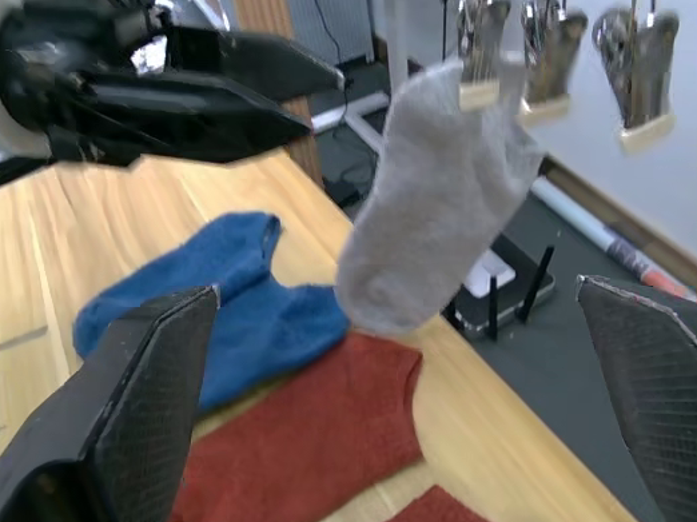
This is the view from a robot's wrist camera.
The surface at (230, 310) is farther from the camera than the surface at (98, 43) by 21.2 cm.
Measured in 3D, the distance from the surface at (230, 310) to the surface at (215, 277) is 3.7 cm.
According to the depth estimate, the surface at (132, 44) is 18.8 cm from the camera.
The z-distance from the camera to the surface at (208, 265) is 41.6 cm.
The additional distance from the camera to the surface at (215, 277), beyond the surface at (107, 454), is 34.5 cm.
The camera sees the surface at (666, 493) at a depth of 7.7 cm.
